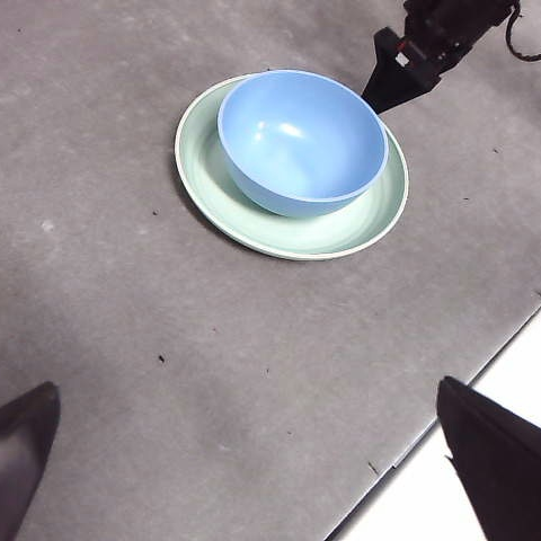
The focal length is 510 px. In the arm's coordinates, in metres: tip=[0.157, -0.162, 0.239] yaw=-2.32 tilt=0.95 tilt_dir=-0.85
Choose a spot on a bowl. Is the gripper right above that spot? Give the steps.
Bowl: at (301, 136)
Going straight down, the gripper lands at: (202, 525)
Offset right in the picture ≈ 0.071 m
Offset up in the picture ≈ 0.311 m
Picture right, in the arm's axes = (cos(yaw), sin(yaw)) = (cos(-2.32), sin(-2.32)) = (-0.681, -0.732)
Picture up, in the arm's axes = (-sin(yaw), cos(yaw)) = (0.732, -0.681)
Move = offset right · picture right + offset up · picture up = 0.071 · (-0.681, -0.732) + 0.311 · (0.732, -0.681) = (0.179, -0.264) m
Goal = tip + move = (0.157, -0.162) + (0.179, -0.264) = (0.336, -0.426) m
Distance to move = √(0.179² + (-0.264)²) = 0.319 m
Lined up (within 0.02 m)? 0.319 ≥ 0.02, so no
